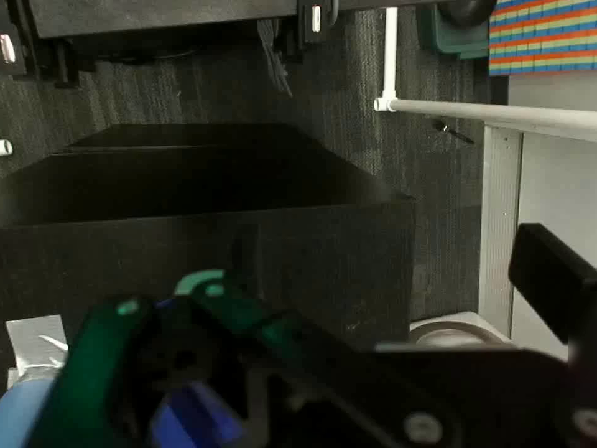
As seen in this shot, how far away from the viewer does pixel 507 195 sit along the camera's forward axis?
2098mm

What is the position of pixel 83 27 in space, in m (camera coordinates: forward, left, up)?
(0.446, 0.206, 0.188)

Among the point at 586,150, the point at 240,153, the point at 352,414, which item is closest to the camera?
the point at 352,414

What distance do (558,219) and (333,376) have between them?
2.070 metres

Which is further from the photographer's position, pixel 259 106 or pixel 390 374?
pixel 259 106

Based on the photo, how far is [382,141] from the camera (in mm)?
1820

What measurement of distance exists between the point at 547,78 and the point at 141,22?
148.0 centimetres

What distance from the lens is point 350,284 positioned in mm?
524

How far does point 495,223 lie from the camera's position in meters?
2.129

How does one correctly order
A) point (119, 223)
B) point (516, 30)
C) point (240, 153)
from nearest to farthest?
point (119, 223) < point (240, 153) < point (516, 30)

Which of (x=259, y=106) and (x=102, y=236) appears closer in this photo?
(x=102, y=236)

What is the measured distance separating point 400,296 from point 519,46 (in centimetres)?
121.3

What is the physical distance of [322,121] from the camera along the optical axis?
1.754m

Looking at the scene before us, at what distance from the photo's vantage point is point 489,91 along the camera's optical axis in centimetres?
182.3

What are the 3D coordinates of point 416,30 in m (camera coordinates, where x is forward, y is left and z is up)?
(1.721, -0.450, 0.736)

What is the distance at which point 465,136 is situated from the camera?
6.145 feet

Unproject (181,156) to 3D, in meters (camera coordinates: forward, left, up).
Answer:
(0.801, 0.203, 0.117)

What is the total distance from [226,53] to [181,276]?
133.7 cm

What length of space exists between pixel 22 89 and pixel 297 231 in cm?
149.4

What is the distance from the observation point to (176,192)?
553 millimetres

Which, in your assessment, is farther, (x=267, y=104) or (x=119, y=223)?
(x=267, y=104)

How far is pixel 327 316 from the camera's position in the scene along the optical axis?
0.531 meters
